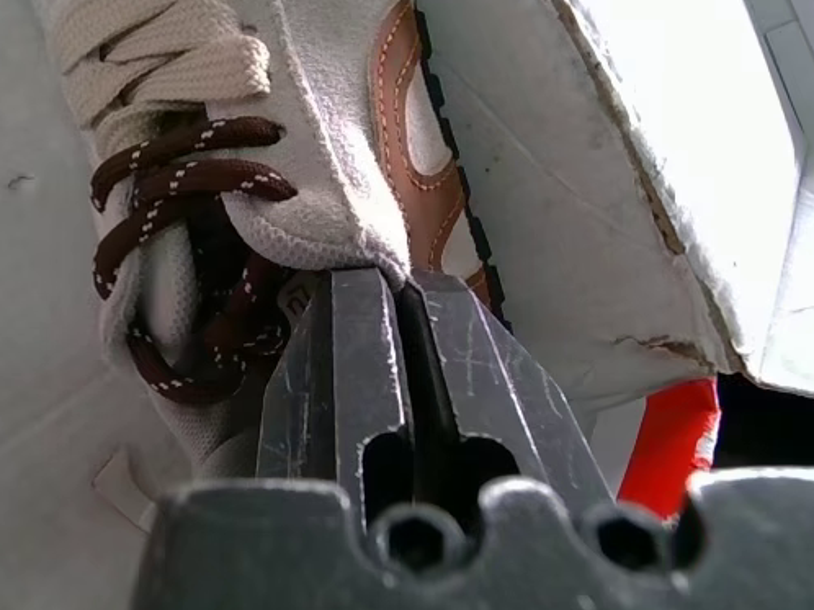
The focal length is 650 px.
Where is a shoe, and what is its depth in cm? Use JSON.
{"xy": [223, 2], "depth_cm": 9.8}
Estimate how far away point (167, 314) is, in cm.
9.3
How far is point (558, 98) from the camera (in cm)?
11.2
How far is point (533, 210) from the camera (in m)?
0.123
